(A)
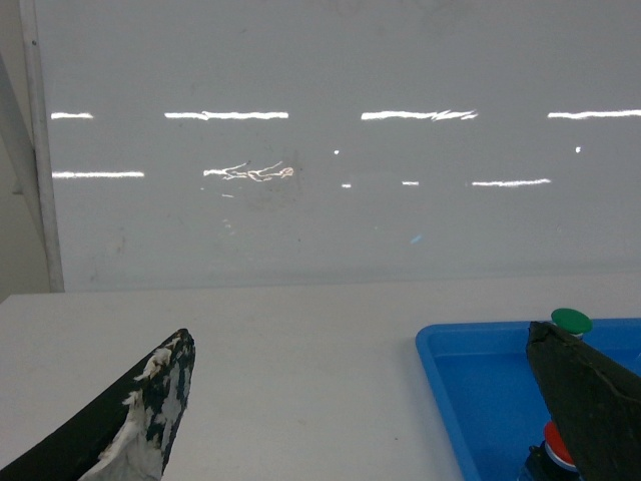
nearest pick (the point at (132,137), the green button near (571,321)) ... the green button near (571,321)
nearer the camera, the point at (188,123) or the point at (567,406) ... the point at (567,406)
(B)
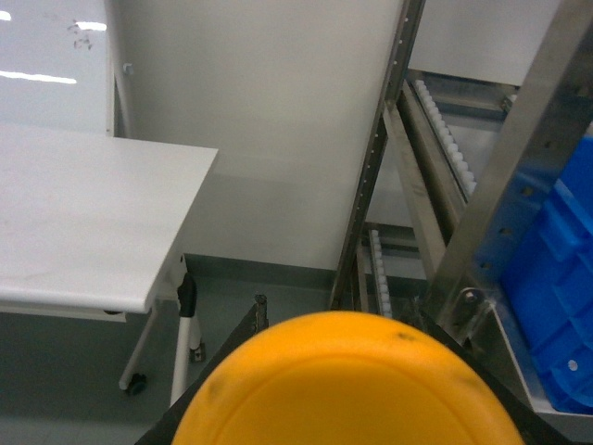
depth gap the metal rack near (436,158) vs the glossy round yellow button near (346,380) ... 0.658 metres
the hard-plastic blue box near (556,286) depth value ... 0.397 metres
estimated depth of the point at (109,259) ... 0.528 metres
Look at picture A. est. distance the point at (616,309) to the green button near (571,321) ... 0.205 metres
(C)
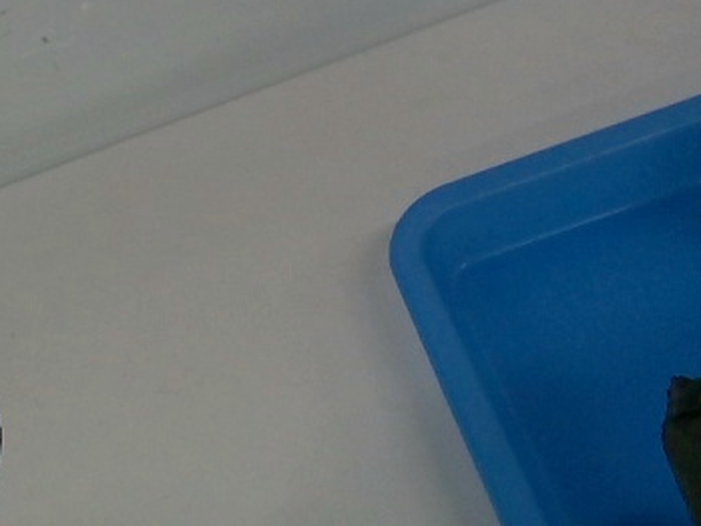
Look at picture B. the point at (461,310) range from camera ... 0.474 metres
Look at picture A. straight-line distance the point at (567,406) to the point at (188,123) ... 0.591 metres
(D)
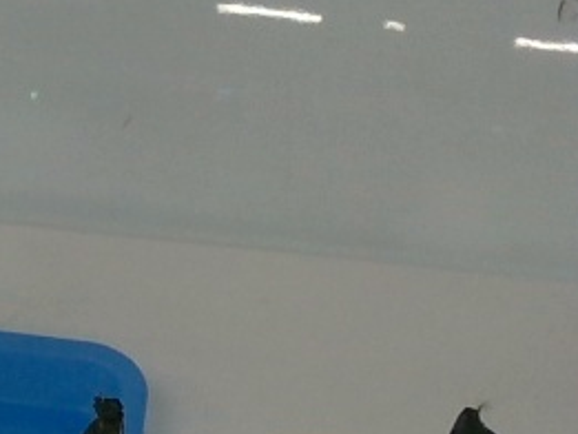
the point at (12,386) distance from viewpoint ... 0.457 metres
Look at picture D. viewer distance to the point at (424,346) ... 0.570 metres
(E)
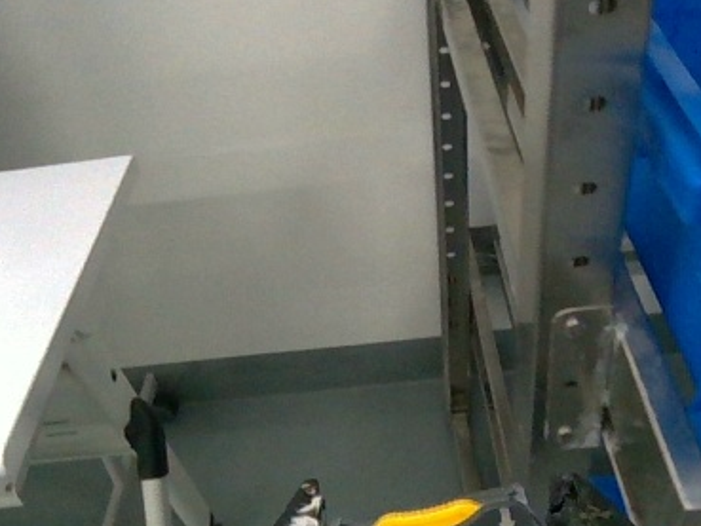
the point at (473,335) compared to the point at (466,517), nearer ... the point at (466,517)
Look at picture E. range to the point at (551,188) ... 0.436 metres
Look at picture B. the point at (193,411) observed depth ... 0.064 metres
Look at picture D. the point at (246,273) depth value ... 0.603 metres
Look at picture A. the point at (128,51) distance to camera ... 0.548 metres
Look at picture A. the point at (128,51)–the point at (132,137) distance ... 0.114 metres
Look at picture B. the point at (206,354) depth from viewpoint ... 1.243 metres
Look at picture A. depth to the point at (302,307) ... 0.562 metres
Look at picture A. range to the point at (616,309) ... 0.556 metres
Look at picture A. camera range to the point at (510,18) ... 0.582 metres
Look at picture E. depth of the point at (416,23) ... 1.188 metres
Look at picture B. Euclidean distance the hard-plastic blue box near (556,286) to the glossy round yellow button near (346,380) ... 0.421 metres
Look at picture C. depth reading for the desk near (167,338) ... 0.374 metres
